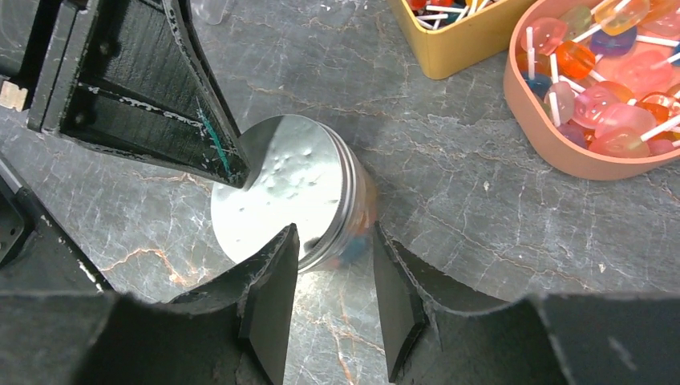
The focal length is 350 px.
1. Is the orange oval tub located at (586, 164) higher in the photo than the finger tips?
yes
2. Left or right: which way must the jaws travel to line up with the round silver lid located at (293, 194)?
left
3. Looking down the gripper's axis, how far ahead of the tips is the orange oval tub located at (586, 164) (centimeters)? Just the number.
4
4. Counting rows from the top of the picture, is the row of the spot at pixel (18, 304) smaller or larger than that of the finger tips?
larger
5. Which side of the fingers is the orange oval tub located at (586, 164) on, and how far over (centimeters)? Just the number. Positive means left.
-12
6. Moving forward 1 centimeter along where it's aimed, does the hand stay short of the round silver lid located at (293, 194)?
yes
